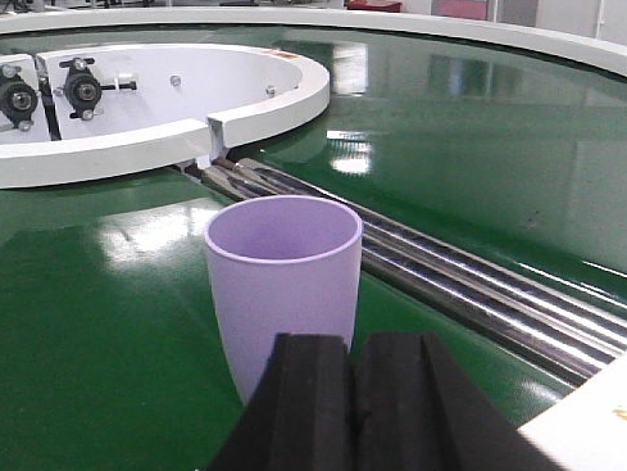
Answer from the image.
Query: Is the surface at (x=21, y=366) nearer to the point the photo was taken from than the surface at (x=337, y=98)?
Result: Yes
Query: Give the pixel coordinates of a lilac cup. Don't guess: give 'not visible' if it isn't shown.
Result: (x=281, y=282)
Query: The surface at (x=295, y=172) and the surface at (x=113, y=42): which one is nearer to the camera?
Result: surface at (x=295, y=172)
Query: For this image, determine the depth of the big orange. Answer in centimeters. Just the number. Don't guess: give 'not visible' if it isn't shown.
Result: not visible
